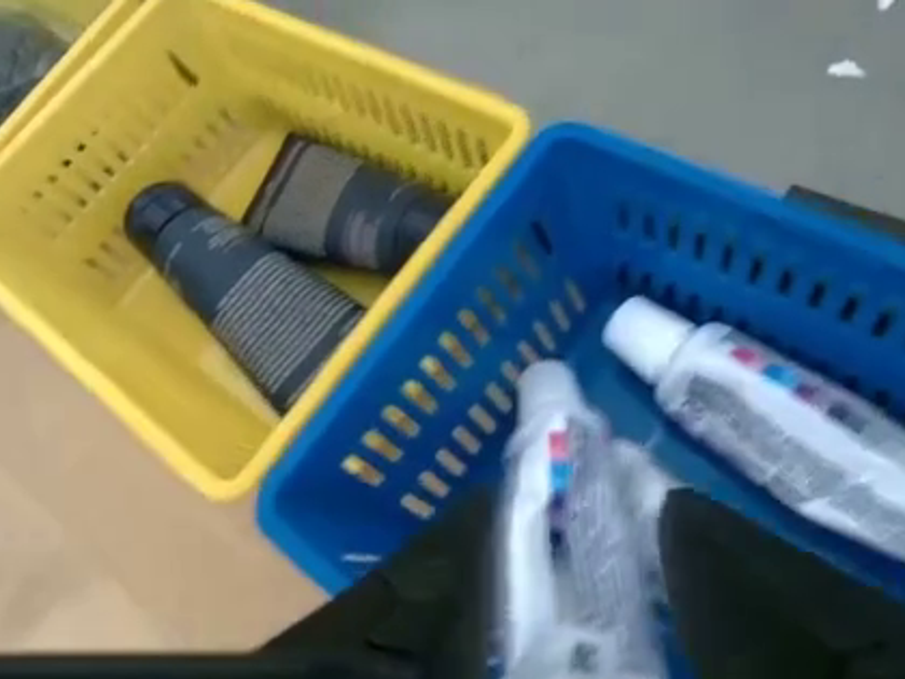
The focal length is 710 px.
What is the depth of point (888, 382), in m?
0.159
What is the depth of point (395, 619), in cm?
6.6
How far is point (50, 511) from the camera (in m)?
0.220
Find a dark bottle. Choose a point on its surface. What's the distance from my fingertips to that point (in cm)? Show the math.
Where the fingertips would meet: at (574, 514), depth ≈ 10.9 cm
Dark bottle: at (339, 212), depth ≈ 21.6 cm
Ahead = object depth - fingertip depth = 21.6 - 10.9 = 10.7 cm
Right of the fingertips ≈ -6.1 cm
Down from the fingertips ≈ -7.4 cm
Distance = sqrt(ahead^2 + right^2 + down^2) = sqrt(10.7^2 + (-6.1)^2 + (-7.4)^2) = 14.4 cm
